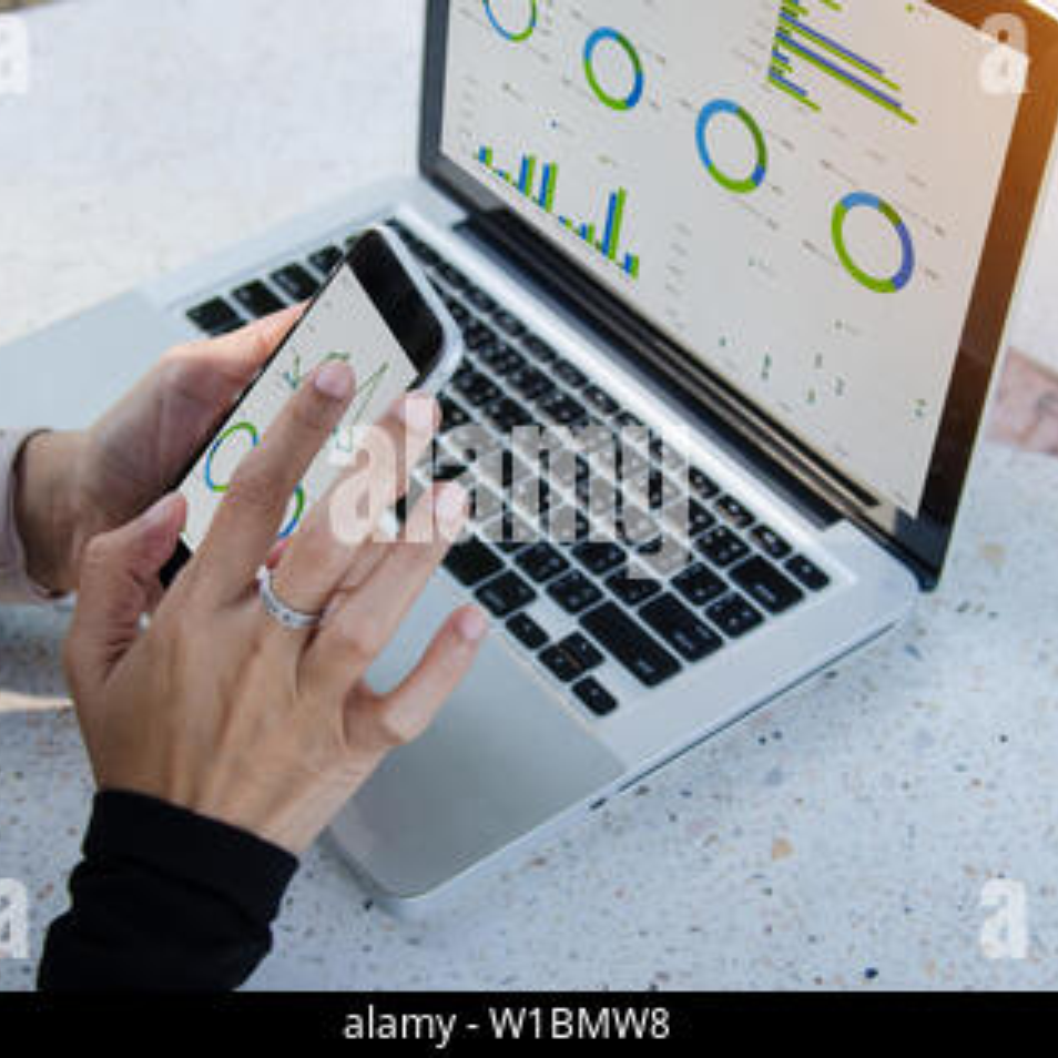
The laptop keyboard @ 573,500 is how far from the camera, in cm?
90.2
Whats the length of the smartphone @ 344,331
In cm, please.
13.2
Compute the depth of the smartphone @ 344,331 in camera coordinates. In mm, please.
810
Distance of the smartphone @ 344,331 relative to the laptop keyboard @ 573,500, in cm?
13.4
